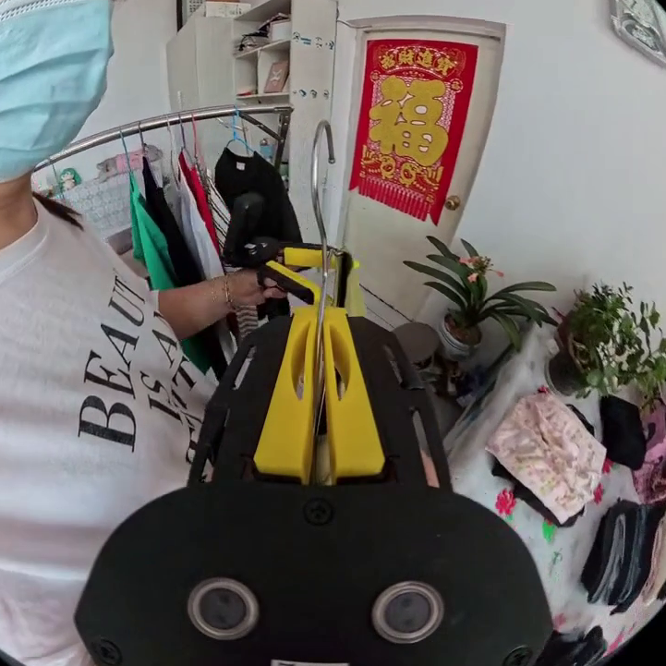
Q1. What is the distance between the camera and the surface at x=455, y=175, in cm? Answer in JSON.
A1. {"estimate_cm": 112.2}

Q2. What's the camera's distance to the surface at x=470, y=322, in cm? Answer in JSON.
A2. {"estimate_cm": 120.5}

Q3. depth from camera for the surface at x=377, y=431
[cm] Answer in JSON.
A3. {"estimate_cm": 7.0}

Q4. Report the depth value at the surface at x=347, y=81. [cm] Answer in JSON.
A4. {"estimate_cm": 103.4}

Q5. Straight-line distance, the surface at x=266, y=78 to the surface at x=377, y=431, in cm? Answer in JSON.
A5. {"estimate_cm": 194.2}

Q6. ok so the surface at x=441, y=130 and the surface at x=390, y=218, which one is further away from the camera in this shot
Answer in JSON.
A6. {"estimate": "surface at x=390, y=218"}

Q7. I need the actual distance from the surface at x=441, y=130 to the surface at x=390, y=218, not the on-screen one. [cm] Answer in JSON.
A7. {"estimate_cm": 63.0}

Q8. Depth estimate for the surface at x=266, y=78, please. [cm] Answer in JSON.
A8. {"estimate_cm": 109.7}

